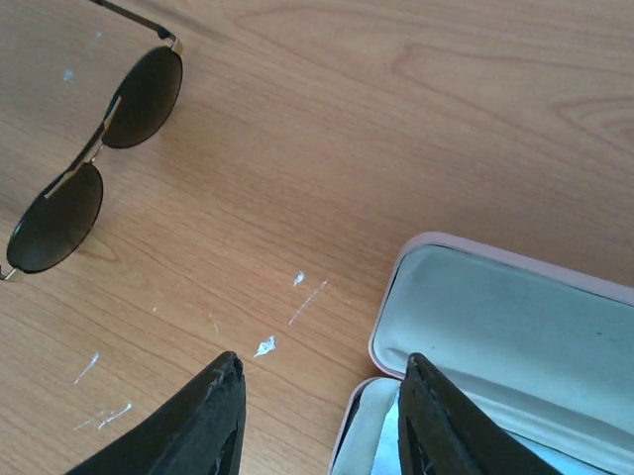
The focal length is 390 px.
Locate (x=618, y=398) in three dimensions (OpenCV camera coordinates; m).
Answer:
(0.126, 0.068, 0.160)

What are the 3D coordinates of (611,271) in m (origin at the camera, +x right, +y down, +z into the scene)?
(0.143, 0.017, 0.186)

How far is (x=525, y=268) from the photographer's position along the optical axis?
0.489 ft

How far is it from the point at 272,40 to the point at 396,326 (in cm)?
18.6

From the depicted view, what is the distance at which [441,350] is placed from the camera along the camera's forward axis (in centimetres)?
17.5

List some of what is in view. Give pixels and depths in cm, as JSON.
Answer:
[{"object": "sunglasses", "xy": [69, 213], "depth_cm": 19.1}, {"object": "pink case", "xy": [396, 287], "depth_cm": 16.6}]

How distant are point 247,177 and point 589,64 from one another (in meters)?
0.200

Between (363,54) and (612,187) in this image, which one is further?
(363,54)

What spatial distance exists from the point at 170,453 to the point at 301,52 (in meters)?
0.230

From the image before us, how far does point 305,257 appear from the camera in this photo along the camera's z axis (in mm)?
205

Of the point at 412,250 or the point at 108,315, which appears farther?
the point at 108,315

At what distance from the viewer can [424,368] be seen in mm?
82

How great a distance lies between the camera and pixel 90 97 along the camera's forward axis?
0.809ft

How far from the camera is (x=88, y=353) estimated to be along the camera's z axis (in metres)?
0.207

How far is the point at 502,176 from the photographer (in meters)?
0.203

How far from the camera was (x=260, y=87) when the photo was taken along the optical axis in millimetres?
233

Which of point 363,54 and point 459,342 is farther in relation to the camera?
point 363,54

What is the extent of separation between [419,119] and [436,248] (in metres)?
0.093
